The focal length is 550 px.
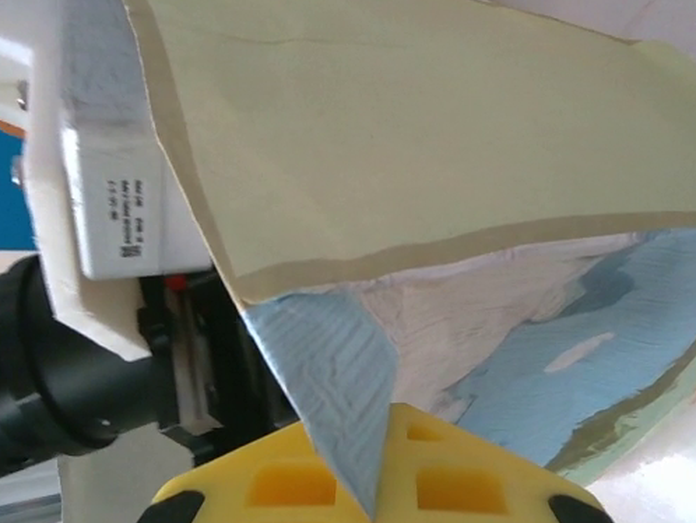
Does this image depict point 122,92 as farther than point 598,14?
No

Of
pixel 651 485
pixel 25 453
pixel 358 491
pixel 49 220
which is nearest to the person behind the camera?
pixel 358 491

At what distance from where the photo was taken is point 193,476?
0.070 meters

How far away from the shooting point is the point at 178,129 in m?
0.079

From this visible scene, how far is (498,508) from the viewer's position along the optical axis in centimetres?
6.7

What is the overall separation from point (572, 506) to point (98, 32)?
0.095 meters

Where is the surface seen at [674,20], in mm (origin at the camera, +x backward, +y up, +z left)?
(-277, 128, -174)

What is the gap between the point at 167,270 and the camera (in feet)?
0.357

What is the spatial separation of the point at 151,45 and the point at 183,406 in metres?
0.078

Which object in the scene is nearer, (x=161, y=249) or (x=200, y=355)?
(x=161, y=249)

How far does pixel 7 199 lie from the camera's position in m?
0.698

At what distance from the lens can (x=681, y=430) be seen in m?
0.278

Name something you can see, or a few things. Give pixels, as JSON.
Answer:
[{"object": "bag", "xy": [412, 108]}]

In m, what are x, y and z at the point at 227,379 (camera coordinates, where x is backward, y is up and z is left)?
(-0.140, -0.029, 0.030)

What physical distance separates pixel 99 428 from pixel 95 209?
85mm

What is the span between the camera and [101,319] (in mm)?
115

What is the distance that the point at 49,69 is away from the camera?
0.290 feet
